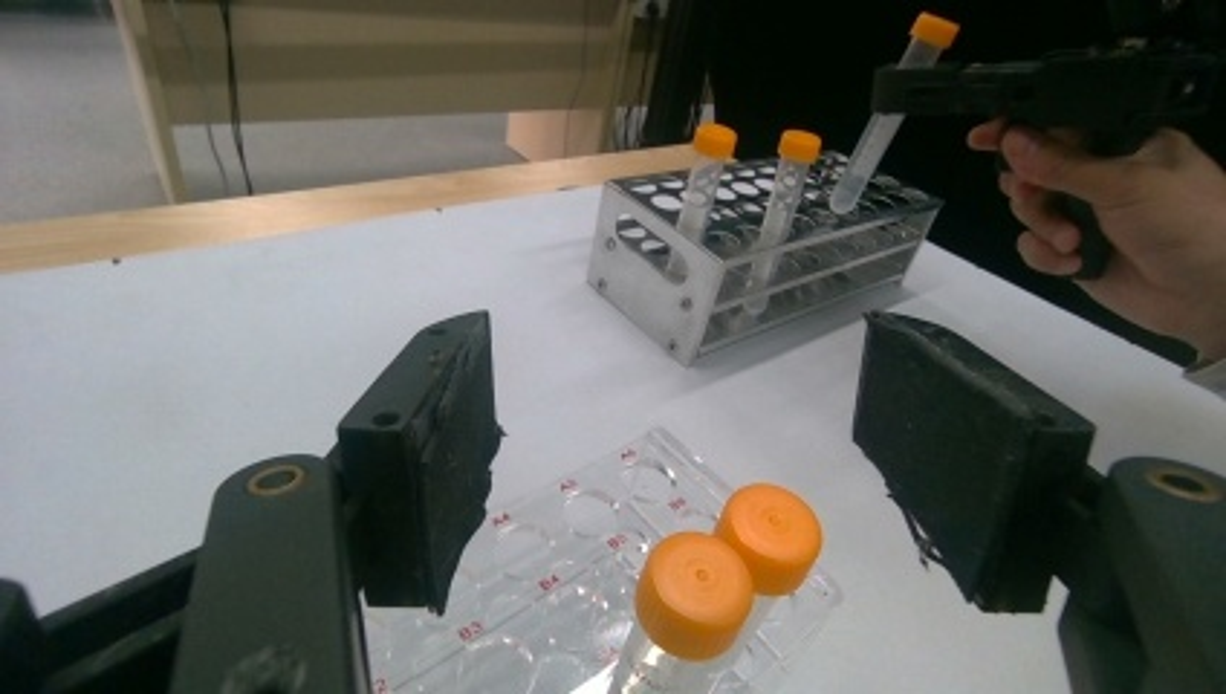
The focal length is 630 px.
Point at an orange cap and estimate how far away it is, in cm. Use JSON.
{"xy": [767, 527], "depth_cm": 12.7}
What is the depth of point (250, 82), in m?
1.354
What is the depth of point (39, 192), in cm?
164.7
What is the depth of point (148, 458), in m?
0.258
